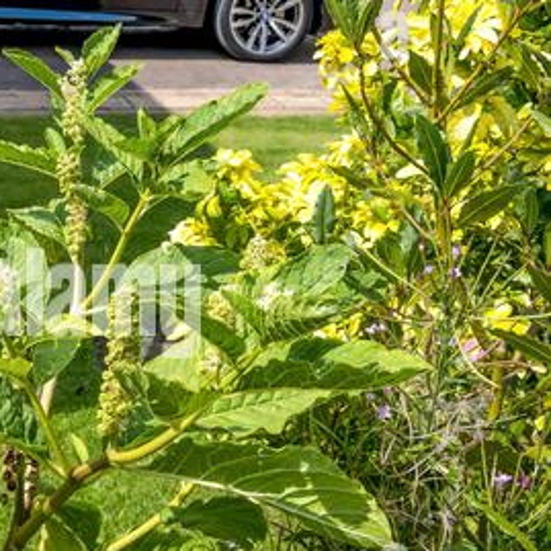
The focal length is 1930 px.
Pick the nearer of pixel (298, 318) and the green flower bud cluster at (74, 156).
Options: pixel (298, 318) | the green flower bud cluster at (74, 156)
pixel (298, 318)
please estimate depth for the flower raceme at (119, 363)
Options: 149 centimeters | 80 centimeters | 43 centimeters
149 centimeters
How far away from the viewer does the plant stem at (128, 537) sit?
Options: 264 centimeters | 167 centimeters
167 centimeters
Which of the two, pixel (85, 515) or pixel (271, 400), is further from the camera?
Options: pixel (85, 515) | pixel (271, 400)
pixel (85, 515)
